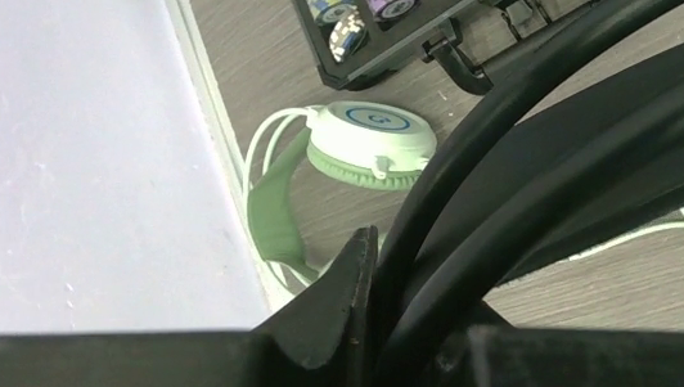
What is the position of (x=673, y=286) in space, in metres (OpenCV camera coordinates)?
(0.233, 0.066, 0.370)

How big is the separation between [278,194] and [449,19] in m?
0.26

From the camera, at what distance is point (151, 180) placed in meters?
0.63

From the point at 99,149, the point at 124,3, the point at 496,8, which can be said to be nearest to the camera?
the point at 496,8

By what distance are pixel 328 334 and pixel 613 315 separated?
1.272 feet

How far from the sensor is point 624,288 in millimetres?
390

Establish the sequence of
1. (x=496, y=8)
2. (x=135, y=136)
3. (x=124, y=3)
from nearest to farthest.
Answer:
(x=496, y=8) → (x=135, y=136) → (x=124, y=3)

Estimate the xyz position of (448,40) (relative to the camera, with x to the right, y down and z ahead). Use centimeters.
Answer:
(7.9, -11.3, 40.3)

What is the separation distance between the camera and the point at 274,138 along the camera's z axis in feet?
1.84

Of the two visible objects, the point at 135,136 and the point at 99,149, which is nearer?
the point at 99,149

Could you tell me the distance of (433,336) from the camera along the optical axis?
0.258 ft

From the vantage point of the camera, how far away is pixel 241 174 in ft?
2.11

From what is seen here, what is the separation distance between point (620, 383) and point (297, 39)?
543mm

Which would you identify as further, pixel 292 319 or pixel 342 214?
pixel 342 214

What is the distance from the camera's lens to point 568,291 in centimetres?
41.5

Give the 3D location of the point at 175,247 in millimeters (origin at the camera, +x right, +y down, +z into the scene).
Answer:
(-176, 58, 618)

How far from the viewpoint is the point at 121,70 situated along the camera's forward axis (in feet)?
2.12

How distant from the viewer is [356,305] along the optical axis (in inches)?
3.50

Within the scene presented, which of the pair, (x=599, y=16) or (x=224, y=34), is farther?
(x=224, y=34)

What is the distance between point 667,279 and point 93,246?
0.50m

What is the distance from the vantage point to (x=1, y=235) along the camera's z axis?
49.6cm

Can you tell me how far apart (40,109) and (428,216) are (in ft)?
1.84

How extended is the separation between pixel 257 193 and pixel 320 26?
0.17 meters
